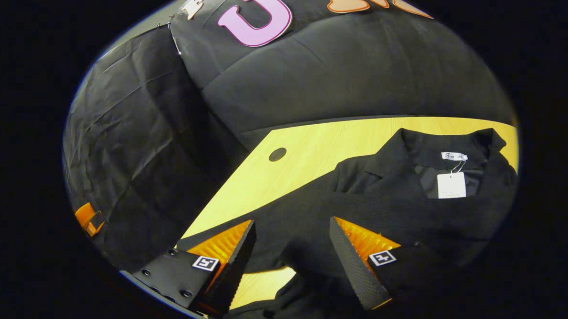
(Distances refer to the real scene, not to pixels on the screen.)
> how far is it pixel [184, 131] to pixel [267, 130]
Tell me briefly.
About 0.419 m apart.
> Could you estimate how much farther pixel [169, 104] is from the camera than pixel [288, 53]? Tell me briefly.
Just about 0.209 m.
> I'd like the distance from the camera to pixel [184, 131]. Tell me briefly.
0.656 m from the camera.
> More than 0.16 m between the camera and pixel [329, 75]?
yes
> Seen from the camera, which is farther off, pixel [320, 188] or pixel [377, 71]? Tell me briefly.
That would be pixel [377, 71].
